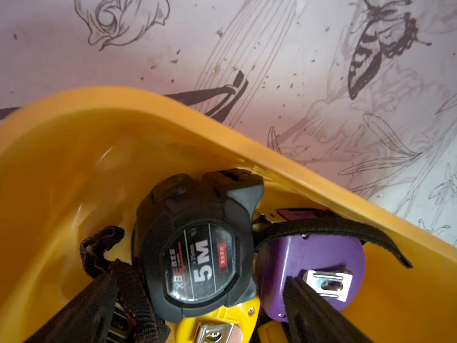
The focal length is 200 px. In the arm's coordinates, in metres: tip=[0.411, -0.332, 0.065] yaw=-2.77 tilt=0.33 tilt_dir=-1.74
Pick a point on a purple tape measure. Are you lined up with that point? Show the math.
Purple tape measure: at (321, 258)
Going straight down, the gripper lands at: (202, 286)
Error right in the picture: about 0.074 m
Error up in the picture: about -0.002 m
Picture right, in the arm's axes = (cos(yaw), sin(yaw)) = (cos(-2.77), sin(-2.77)) = (-0.932, -0.363)
Picture up, in the arm's axes = (-sin(yaw), cos(yaw)) = (0.363, -0.932)
Move = error right * picture right + error up * picture up = 0.074 * (-0.932, -0.363) + (-0.002) * (0.363, -0.932) = (-0.070, -0.025) m
New position = tip + move = (0.411, -0.332) + (-0.070, -0.025) = (0.341, -0.357) m
Length of the move = sqrt((-0.070)^2 + (-0.025)^2) = 0.074 m
Lined up (within 0.02 m)? 0.074 >= 0.02, so no
